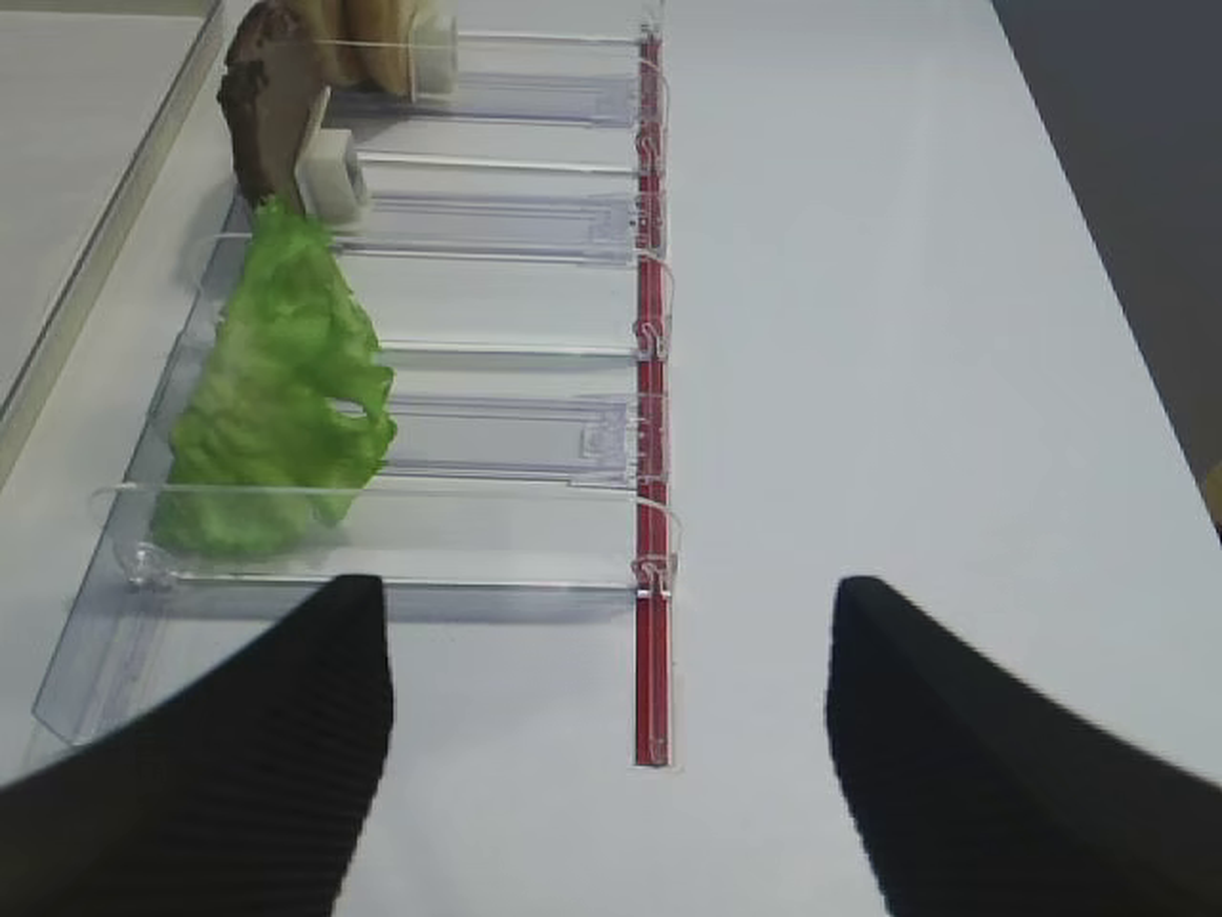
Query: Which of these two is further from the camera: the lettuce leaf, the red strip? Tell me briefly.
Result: The red strip, by depth.
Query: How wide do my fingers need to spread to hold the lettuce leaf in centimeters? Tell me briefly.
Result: Just about 6.4 cm.
